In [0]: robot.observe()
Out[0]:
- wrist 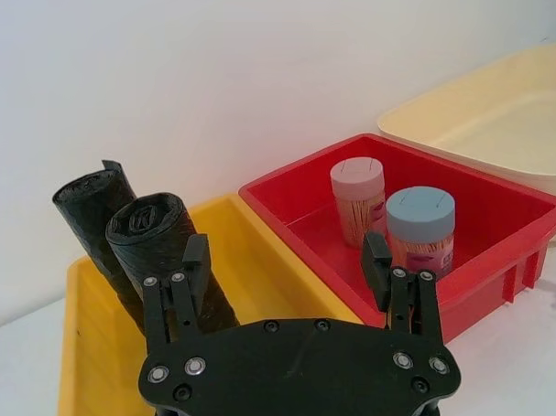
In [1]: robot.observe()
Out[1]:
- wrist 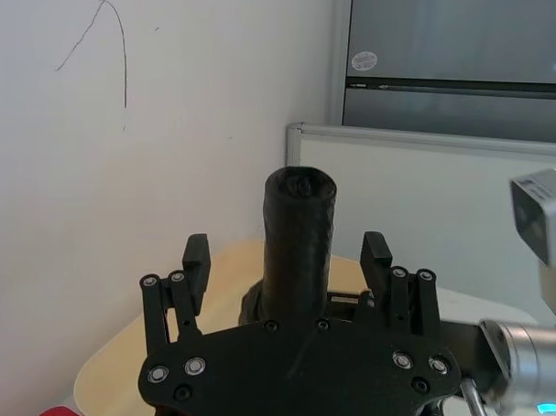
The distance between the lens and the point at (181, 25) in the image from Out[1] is 449 millimeters.
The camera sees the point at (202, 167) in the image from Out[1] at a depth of 562 millimeters.
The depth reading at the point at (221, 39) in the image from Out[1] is 526 millimeters.
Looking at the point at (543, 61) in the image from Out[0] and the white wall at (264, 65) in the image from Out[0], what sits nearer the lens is the white wall at (264, 65) in the image from Out[0].
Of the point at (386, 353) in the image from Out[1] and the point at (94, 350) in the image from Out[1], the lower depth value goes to the point at (386, 353) in the image from Out[1].
